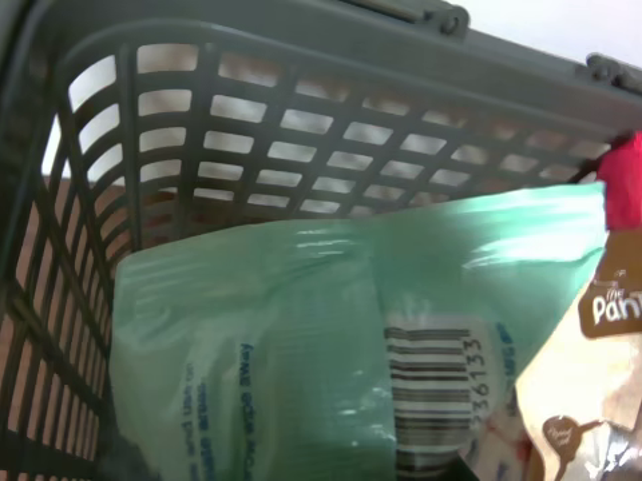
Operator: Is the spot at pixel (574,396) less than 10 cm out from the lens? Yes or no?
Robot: no
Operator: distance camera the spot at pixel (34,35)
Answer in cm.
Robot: about 11.0 cm
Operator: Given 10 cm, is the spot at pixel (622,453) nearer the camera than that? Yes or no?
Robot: no
